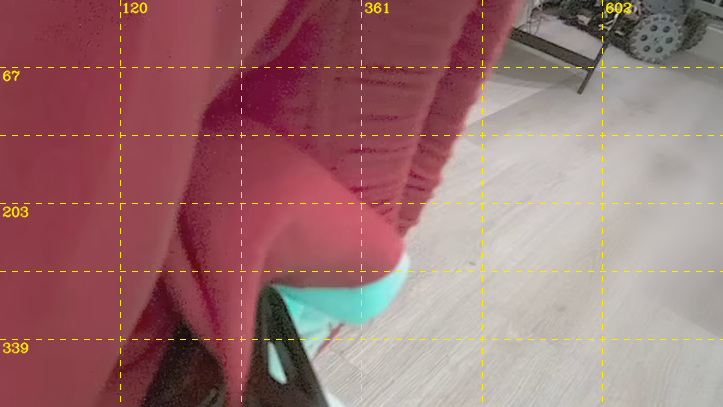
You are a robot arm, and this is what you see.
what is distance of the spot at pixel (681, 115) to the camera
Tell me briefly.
Estimated at 2.44 metres.

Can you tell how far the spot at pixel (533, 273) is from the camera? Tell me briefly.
About 1.25 metres.

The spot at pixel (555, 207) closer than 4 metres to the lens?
yes

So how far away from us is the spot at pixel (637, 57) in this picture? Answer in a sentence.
The depth is 3.09 metres.

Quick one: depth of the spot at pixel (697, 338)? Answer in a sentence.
The depth is 1.23 metres.

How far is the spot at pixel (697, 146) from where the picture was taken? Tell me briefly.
2.19 metres.

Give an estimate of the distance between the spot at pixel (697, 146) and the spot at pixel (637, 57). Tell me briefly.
About 1.04 metres.

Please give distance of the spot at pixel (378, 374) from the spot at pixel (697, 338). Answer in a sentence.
They're about 0.65 metres apart.

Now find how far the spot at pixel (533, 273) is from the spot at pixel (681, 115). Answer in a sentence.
It comes to 1.50 metres.

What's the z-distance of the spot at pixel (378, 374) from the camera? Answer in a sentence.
It's 0.90 metres away.

